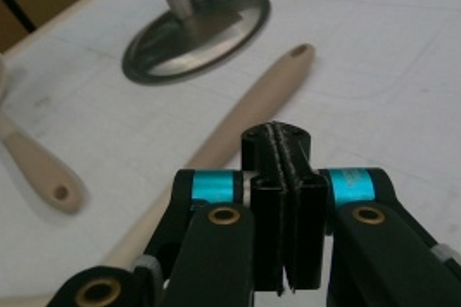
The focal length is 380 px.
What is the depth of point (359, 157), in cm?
19.1
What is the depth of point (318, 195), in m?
0.07
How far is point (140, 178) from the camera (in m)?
0.24
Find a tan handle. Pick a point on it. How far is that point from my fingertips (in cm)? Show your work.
Where the fingertips would meet: pixel (262, 163), depth ≈ 11.2 cm
Tan handle: pixel (54, 180), depth ≈ 24.3 cm
Ahead = object depth − fingertip depth = 24.3 − 11.2 = 13.1 cm
Right of the fingertips ≈ -12.5 cm
Down from the fingertips ≈ 1.9 cm
Straight-line distance = √(ahead² + right² + down²) = √(13.1² + (-12.5)² + 1.9²) = 18.2 cm
